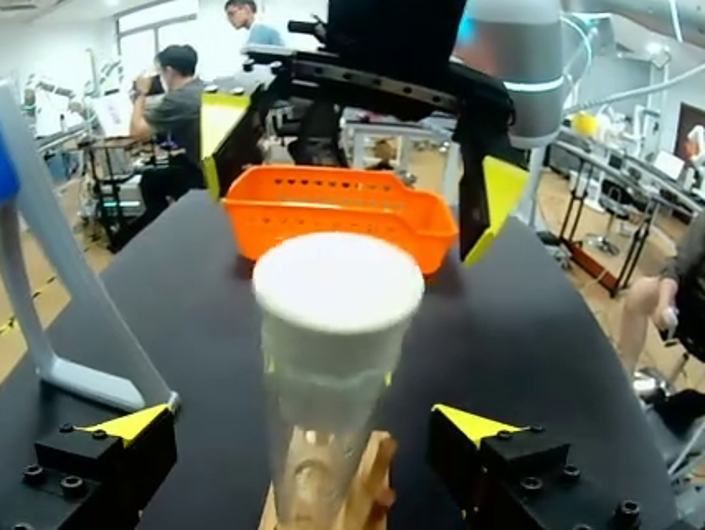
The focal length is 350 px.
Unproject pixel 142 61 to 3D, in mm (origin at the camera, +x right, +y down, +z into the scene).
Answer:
(-3385, -3571, 4444)

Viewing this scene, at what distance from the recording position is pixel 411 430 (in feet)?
0.852

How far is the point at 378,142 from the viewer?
3.749 m

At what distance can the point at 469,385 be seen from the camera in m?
0.303

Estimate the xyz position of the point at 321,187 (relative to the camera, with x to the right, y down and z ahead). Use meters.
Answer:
(-0.046, -0.120, 0.533)

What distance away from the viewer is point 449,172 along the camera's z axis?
1858 mm

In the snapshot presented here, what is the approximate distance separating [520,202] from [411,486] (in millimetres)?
2460

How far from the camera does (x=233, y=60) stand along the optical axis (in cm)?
442.8

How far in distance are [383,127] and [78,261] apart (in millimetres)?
1607

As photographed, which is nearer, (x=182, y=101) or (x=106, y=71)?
(x=182, y=101)

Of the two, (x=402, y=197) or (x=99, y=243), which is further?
(x=99, y=243)

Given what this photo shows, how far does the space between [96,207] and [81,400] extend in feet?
8.674

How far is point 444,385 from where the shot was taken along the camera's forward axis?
302mm

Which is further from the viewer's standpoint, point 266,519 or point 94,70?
point 94,70

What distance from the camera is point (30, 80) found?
1.347 metres

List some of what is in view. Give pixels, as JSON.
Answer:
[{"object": "test tube", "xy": [332, 367]}]

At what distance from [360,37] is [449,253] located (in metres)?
0.397

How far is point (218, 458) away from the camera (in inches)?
8.64
